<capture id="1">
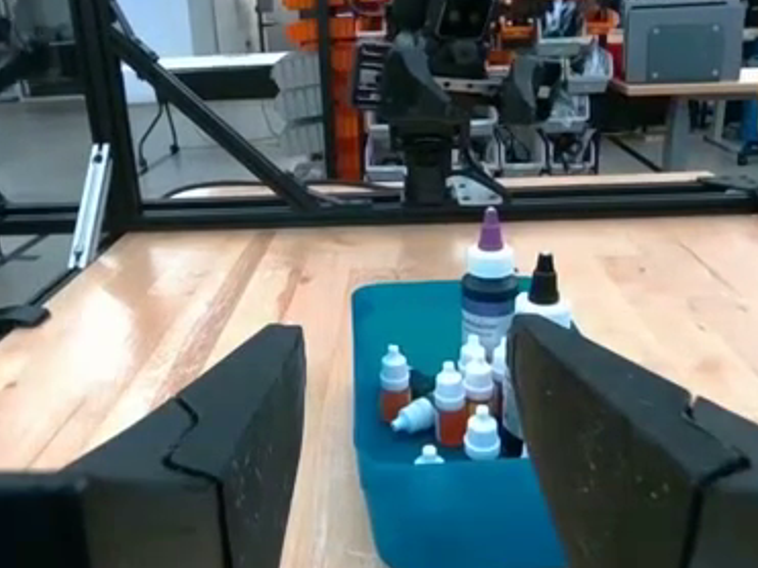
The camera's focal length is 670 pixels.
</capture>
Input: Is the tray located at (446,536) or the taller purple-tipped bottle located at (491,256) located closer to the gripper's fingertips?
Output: the tray
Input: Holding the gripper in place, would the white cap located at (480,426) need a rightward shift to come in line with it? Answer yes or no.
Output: no
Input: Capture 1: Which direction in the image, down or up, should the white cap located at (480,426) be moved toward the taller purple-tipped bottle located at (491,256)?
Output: up
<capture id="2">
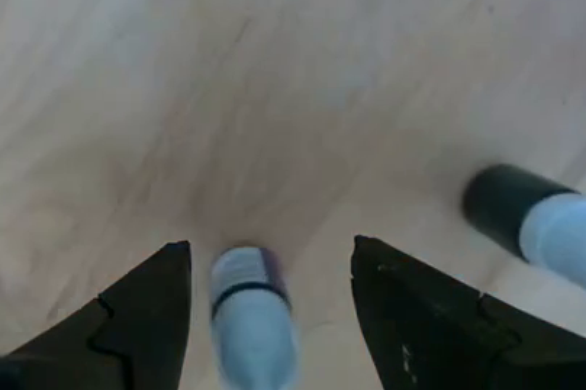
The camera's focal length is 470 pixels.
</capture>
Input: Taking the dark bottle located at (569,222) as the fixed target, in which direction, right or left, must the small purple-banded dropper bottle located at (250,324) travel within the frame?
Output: right
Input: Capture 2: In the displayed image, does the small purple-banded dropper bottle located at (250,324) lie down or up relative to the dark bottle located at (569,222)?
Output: down
